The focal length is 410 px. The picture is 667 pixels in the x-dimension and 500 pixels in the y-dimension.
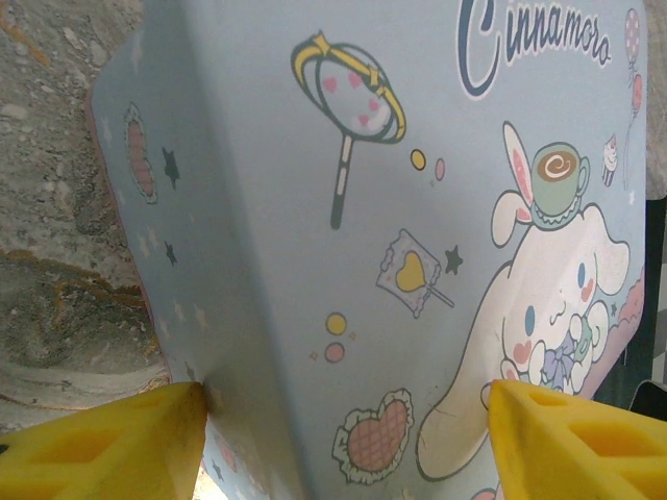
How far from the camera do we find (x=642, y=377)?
13.17 inches

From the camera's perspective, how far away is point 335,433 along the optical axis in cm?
6.7

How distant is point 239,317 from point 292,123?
32 mm

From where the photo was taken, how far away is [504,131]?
9.1 centimetres

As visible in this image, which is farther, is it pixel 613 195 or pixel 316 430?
pixel 613 195

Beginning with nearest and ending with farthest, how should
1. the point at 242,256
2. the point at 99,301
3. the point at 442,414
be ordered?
the point at 242,256
the point at 442,414
the point at 99,301

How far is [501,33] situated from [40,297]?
122mm

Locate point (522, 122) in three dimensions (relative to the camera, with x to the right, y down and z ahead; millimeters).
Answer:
(45, -30, 95)

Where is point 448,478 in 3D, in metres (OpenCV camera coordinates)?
(0.025, 0.048, 0.086)

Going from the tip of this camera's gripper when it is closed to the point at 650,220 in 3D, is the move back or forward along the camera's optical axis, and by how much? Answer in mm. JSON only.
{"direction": "forward", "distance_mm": 240}

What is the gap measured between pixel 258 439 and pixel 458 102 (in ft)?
0.246

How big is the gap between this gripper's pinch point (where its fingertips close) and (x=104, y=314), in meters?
0.065

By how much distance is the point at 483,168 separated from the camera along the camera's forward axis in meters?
0.087

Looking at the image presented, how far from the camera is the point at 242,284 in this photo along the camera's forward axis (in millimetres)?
63

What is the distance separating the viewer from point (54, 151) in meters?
0.096

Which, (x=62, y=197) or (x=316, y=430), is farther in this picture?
(x=62, y=197)

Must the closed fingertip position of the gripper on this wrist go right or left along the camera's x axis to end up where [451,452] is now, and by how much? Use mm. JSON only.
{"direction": "right", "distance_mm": 23}

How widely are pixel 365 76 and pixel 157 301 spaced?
0.073 metres

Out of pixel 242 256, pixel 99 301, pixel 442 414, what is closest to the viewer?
pixel 242 256

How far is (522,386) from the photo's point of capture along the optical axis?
8.3cm

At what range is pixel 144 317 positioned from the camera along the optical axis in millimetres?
113

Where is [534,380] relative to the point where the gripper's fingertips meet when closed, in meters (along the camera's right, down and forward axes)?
(0.051, 0.000, 0.013)

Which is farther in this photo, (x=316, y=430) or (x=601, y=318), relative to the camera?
(x=601, y=318)

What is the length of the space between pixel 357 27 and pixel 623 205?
121 mm

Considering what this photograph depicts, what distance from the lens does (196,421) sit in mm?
90

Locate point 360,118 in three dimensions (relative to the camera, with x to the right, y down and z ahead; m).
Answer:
(0.005, -0.022, 0.068)
